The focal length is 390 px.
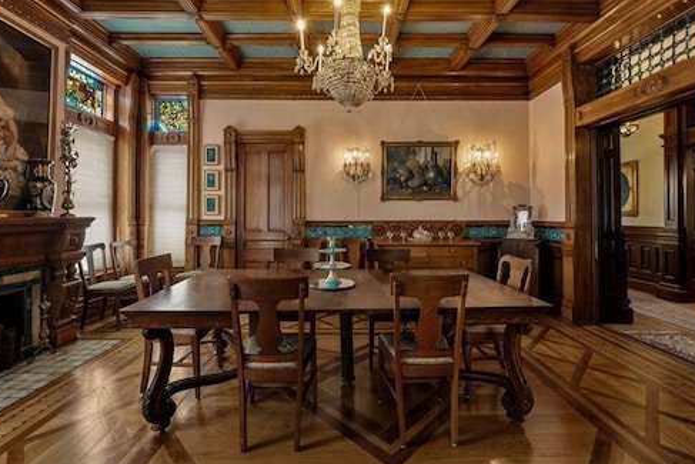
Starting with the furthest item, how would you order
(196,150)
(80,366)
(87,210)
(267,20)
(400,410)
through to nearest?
(196,150) → (87,210) → (267,20) → (80,366) → (400,410)

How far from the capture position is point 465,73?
19.8 ft

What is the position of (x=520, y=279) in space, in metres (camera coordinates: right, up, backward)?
(1.32, -0.35, -3.01)

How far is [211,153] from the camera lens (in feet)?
20.0

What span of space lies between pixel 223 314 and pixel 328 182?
161 inches

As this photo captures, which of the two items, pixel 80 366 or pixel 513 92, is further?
pixel 513 92

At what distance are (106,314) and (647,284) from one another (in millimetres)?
8805

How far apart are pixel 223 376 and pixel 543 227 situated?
499cm

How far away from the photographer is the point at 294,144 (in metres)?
6.09

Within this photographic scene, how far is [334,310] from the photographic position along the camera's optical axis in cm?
238

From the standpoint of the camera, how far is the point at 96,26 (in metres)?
4.64

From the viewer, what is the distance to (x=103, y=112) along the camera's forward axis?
550cm

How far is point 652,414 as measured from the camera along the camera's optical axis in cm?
278

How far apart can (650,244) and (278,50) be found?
23.1 feet

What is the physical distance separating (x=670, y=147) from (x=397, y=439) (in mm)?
6900

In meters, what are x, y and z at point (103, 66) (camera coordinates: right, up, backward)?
(-3.32, 2.26, -5.17)

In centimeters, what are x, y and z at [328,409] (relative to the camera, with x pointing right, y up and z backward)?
(-13, -125, -284)

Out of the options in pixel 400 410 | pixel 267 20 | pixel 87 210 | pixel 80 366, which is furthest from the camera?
pixel 87 210

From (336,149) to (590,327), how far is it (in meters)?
4.21

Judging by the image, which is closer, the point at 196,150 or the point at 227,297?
the point at 227,297

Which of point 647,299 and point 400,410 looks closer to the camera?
point 400,410

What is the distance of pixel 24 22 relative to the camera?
3.64 metres

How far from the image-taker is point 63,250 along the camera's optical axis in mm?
3931
